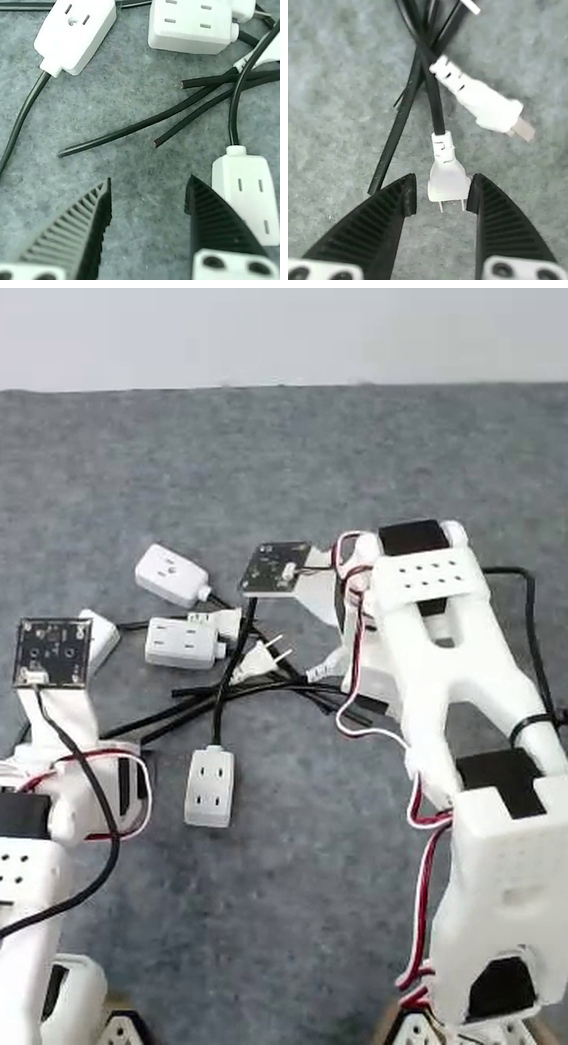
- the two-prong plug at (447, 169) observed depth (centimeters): 13
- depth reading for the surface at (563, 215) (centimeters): 16
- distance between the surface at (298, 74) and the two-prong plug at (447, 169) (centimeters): 9
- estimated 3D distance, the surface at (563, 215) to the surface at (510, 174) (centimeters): 5
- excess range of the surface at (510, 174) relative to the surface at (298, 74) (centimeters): 3
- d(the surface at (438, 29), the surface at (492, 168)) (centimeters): 8
